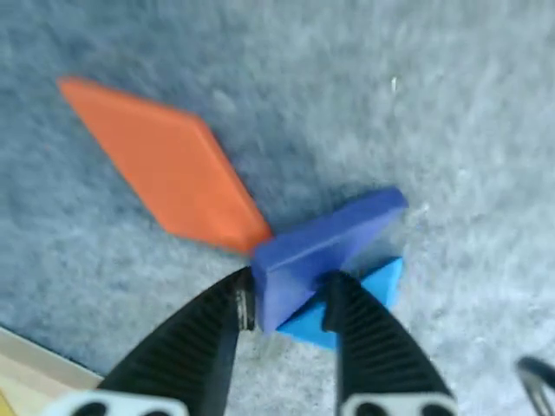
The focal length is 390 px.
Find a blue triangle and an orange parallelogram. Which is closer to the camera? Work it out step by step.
Blue triangle: pixel (303, 327), depth ≈ 13.0 cm
Orange parallelogram: pixel (168, 155), depth ≈ 10.4 cm
Comparison: 10.4 < 13.0
Closer: orange parallelogram
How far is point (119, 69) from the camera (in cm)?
10.4
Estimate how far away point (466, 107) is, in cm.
10.7
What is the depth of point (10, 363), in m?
0.140
